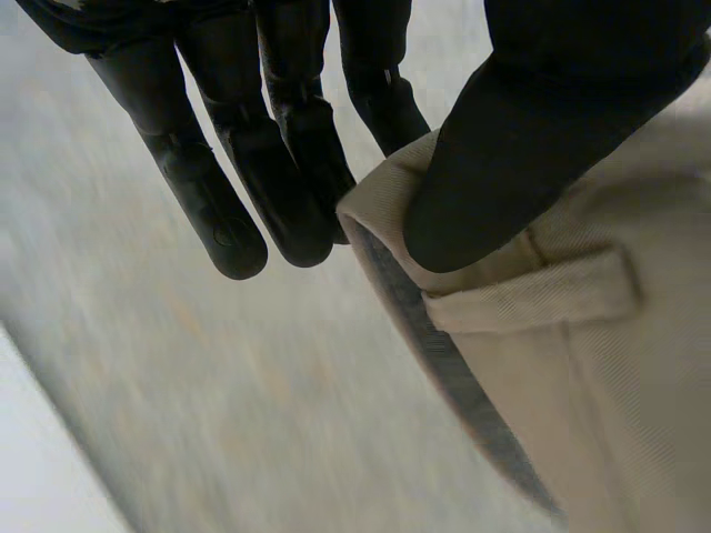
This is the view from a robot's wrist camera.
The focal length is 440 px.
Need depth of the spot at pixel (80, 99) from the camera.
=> 74.5cm
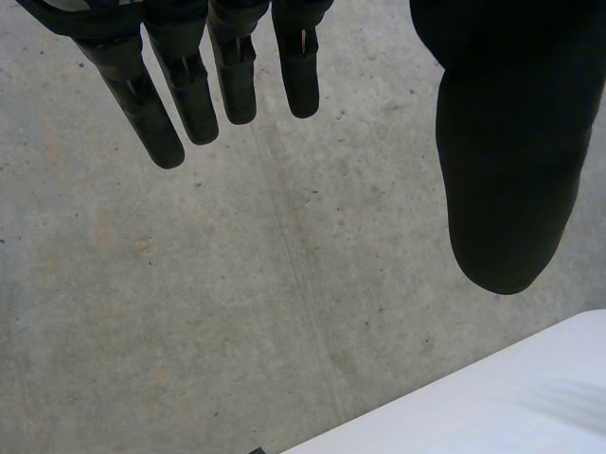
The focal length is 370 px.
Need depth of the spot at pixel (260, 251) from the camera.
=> 67.9cm
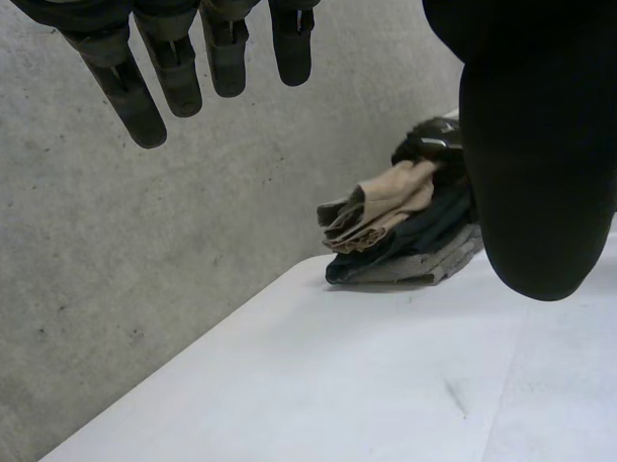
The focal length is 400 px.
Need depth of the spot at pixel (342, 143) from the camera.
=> 118.3cm
